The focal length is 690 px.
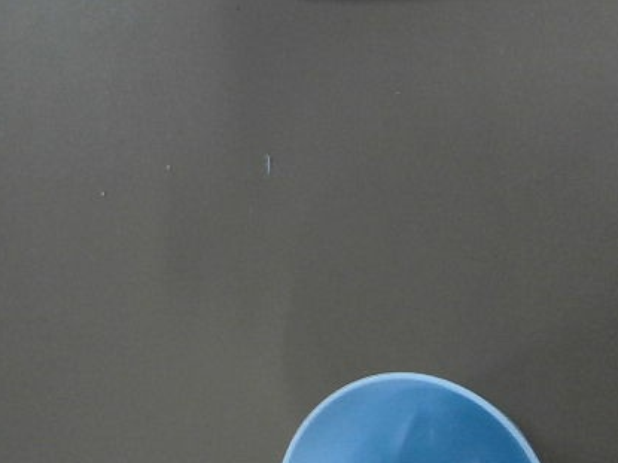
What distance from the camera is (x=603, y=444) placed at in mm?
242

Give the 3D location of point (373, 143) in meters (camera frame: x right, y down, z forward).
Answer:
(0.027, -0.038, 0.293)

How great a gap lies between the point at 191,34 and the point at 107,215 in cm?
9.7

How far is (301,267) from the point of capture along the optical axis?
295 mm

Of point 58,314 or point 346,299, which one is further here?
point 58,314

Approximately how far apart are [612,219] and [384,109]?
101mm

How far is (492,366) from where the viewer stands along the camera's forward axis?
26.0cm

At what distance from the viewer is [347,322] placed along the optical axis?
0.283m

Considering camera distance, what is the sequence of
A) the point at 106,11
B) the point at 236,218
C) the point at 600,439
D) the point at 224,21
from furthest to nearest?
the point at 106,11
the point at 224,21
the point at 236,218
the point at 600,439

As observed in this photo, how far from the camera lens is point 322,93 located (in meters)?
0.305

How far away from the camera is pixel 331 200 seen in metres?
0.295

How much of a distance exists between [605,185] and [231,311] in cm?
16.1

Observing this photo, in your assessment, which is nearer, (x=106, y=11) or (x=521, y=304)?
(x=521, y=304)

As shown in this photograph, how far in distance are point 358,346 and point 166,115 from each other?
0.480 ft

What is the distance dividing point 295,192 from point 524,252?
0.328ft

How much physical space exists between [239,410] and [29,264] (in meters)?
0.136

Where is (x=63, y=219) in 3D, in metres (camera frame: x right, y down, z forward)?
(-0.122, -0.006, 0.345)

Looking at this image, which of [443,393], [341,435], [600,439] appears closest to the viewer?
[443,393]

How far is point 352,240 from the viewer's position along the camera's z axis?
0.947 ft

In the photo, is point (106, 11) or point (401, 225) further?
point (106, 11)

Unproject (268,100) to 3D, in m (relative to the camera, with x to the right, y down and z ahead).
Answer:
(-0.018, -0.060, 0.315)

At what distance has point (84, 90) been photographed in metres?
0.355

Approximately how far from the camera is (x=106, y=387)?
319 millimetres
